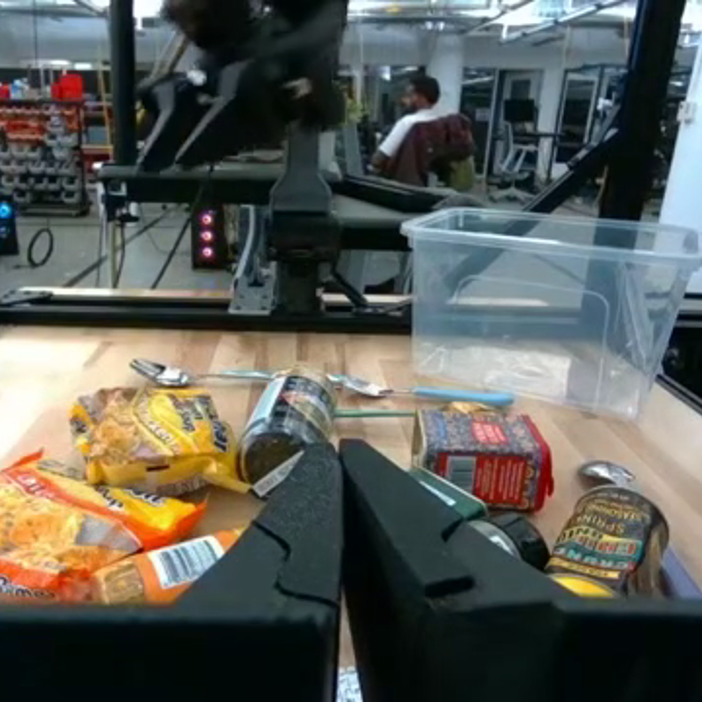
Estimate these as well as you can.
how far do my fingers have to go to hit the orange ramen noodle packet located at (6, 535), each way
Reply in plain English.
About 5.9 inches to the left, 5.7 inches down and 7.1 inches forward.
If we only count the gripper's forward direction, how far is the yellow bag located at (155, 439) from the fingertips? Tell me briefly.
Close to 10.7 inches.
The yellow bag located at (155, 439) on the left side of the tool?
Yes
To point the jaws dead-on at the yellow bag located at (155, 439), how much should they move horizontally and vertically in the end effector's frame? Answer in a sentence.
To line the gripper up with the yellow bag located at (155, 439) in its own frame, it should move 3.5 inches to the left and 5.3 inches down.
